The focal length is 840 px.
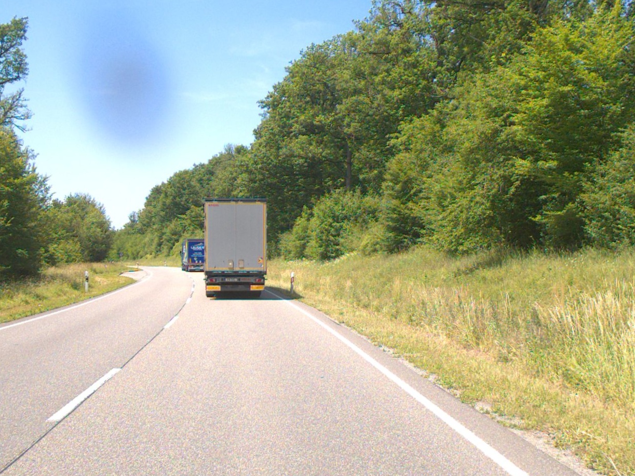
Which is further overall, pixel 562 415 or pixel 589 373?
pixel 589 373

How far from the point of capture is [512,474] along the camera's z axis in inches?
244

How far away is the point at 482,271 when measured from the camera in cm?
2572

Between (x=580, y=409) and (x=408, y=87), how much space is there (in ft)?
201

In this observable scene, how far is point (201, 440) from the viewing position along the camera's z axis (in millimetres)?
7254

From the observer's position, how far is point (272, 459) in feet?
21.4

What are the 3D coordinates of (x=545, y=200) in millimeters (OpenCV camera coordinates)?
(7662, -1197, 28662)

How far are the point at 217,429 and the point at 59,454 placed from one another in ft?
5.29

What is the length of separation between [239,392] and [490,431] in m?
3.31

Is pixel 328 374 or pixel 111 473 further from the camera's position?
pixel 328 374

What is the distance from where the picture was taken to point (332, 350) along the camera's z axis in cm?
1484

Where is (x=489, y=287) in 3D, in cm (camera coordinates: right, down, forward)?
(463, 129, 2284)

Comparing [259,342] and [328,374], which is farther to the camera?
[259,342]

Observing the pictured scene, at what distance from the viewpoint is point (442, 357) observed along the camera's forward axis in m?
13.8

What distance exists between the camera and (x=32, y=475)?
5.99 meters

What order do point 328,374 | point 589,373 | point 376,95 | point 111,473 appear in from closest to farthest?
point 111,473 → point 589,373 → point 328,374 → point 376,95

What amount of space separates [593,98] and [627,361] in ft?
53.1

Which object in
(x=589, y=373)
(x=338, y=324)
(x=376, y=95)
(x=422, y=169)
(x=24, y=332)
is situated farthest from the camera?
(x=376, y=95)

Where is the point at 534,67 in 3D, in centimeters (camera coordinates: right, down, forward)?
(620, -465, 2452)

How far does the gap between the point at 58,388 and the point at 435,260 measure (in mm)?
26870

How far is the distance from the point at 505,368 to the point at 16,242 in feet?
130

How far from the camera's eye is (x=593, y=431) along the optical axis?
25.1 feet

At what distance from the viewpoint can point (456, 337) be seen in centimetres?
1745
